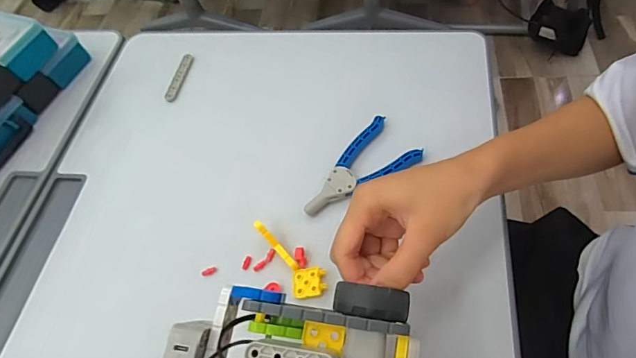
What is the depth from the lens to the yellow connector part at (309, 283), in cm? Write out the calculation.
Edge pixels: (292, 284), (326, 284)
True size across the line of sight ~ 3.1 cm
Apparent size = 326 - 292 = 34 px
Focal length ~ 430 px
Distance from the camera = focal length * true size / apparent size = 430 * 3.1 / 34 = 39.2 cm
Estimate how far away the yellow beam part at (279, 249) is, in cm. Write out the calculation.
Edge pixels: (255, 221), (298, 269)
True size across the line of sight ~ 6.1 cm
Apparent size = sqrt((298 - 255)**2 + (269 - 221)**2) = 64 px
Distance from the camera = focal length * true size / apparent size = 430 * 6.1 / 64 = 41.0 cm
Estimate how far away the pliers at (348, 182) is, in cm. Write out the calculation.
Edge pixels: (385, 124), (304, 211)
True size across the line of sight ~ 12.4 cm
Apparent size = sqrt((385 - 304)**2 + (211 - 124)**2) = 119 px
Distance from the camera = focal length * true size / apparent size = 430 * 12.4 / 119 = 44.8 cm
